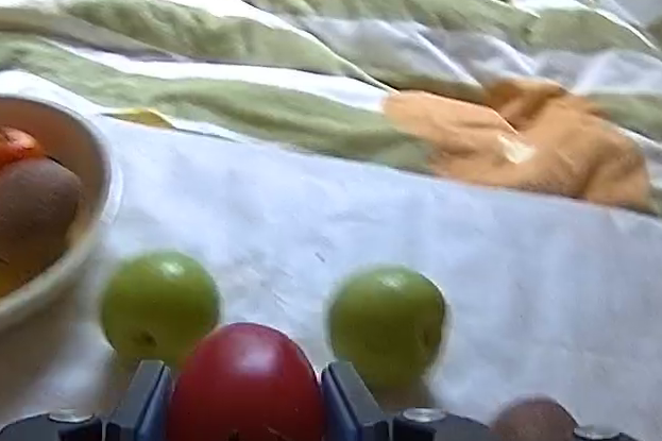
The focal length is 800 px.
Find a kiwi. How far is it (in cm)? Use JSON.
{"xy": [24, 214], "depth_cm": 37.7}
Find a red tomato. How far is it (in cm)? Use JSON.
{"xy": [249, 401], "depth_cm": 12.6}
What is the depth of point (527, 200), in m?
0.445
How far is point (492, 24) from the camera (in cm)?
88.6
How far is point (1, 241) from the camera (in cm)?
37.4
